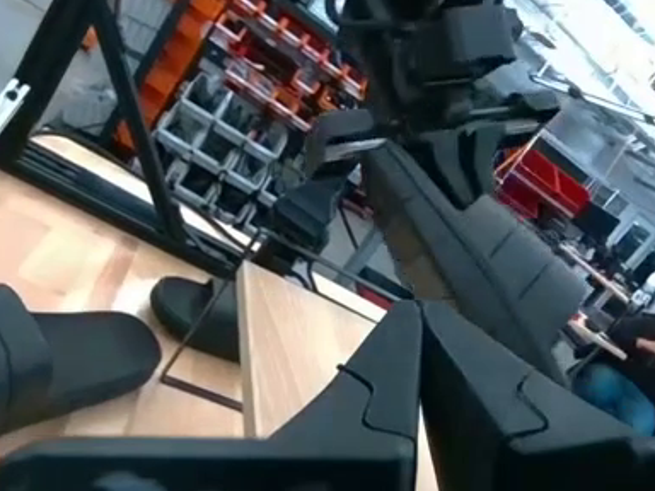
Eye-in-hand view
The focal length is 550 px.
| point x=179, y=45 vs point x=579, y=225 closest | point x=179, y=45 |
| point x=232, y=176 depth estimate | 2.3 m |
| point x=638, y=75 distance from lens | 4.4 m |
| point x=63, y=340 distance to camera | 0.5 m |
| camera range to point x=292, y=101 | 2.2 m |
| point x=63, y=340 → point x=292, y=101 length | 1.9 m |
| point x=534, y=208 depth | 4.7 m |
